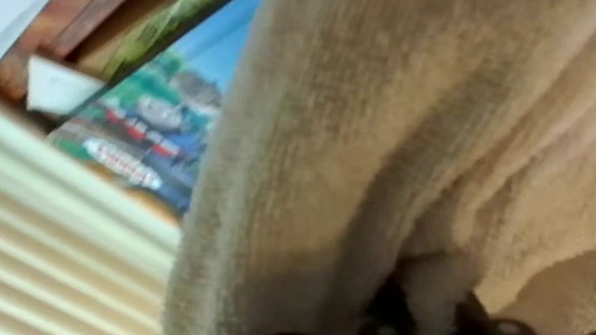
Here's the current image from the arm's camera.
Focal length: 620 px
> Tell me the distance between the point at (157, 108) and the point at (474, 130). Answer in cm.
approx. 27.1 centimeters
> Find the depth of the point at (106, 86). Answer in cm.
approx. 36.5 centimeters
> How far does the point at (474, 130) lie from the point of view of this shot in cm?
approx. 12.1 centimeters
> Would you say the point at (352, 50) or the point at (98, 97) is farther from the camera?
the point at (98, 97)
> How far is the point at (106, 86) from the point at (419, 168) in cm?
approx. 28.0 centimeters
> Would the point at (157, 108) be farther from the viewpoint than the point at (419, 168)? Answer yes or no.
yes
